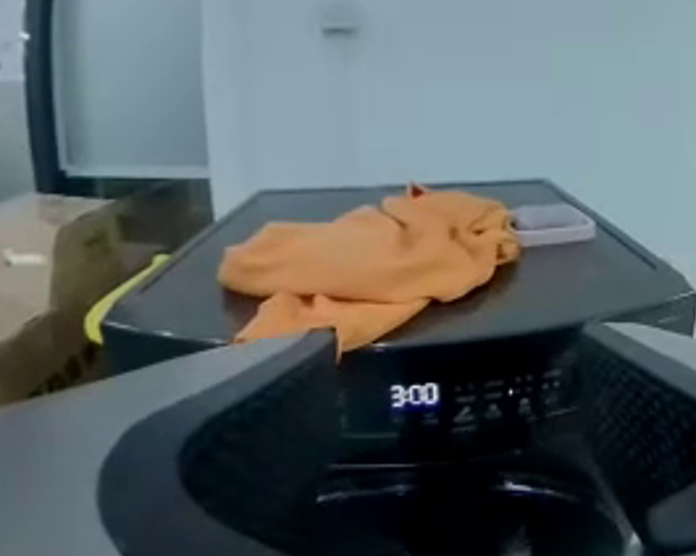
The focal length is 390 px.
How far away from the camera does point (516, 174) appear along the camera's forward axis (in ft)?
3.29

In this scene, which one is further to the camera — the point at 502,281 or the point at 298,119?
the point at 298,119

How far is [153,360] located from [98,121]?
154.8 centimetres

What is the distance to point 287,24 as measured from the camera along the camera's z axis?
925 millimetres

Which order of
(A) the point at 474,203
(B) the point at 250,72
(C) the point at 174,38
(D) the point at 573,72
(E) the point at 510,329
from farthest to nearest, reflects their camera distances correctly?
(C) the point at 174,38 → (B) the point at 250,72 → (D) the point at 573,72 → (A) the point at 474,203 → (E) the point at 510,329

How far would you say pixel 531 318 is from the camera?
34.1 cm

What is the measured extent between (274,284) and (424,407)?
0.18 metres

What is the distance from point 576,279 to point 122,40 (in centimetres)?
173.2

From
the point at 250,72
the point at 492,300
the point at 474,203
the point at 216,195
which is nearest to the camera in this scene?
the point at 492,300

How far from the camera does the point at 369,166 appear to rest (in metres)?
1.06

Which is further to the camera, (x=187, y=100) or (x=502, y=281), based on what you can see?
(x=187, y=100)

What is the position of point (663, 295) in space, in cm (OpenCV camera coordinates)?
(29.4, 3.8, 31.7)

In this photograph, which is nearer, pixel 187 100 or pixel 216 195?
pixel 216 195

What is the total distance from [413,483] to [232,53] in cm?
104.0

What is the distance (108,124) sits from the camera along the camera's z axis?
4.966 feet

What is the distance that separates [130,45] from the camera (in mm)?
1346

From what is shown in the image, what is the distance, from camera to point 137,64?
1372 millimetres

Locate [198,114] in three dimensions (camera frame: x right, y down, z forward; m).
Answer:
(-0.579, -0.563, 1.409)

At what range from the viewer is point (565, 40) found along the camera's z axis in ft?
2.65

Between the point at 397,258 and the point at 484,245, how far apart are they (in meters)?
0.10

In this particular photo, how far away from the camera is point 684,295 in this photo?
310 mm

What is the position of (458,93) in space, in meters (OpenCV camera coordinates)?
(0.275, -0.475, 0.929)

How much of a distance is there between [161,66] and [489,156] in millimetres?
1246
